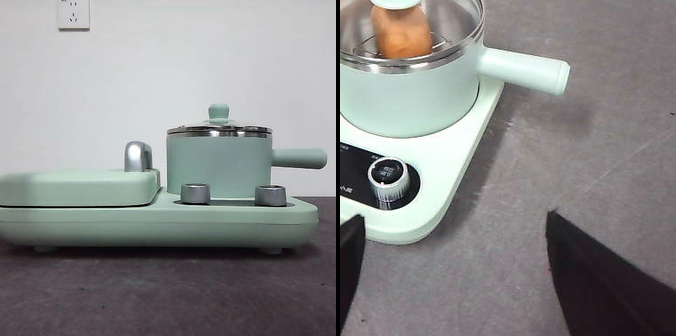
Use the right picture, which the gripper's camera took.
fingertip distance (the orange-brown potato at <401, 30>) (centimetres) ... 27.1
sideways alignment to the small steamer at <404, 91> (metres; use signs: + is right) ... -0.043
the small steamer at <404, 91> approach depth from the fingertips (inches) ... 8.8
